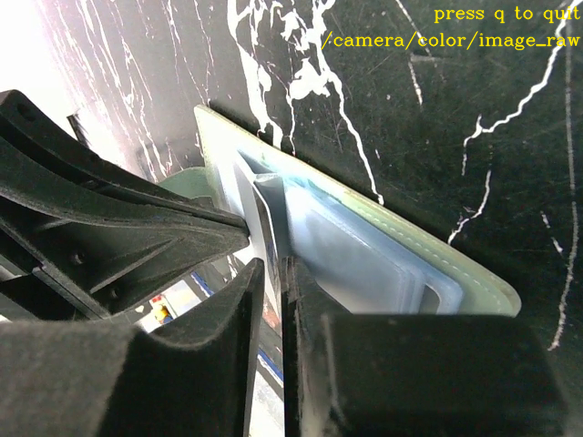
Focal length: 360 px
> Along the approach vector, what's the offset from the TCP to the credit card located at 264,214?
I'd say 14mm.
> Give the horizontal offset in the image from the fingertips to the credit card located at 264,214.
Probably 3mm to the left.
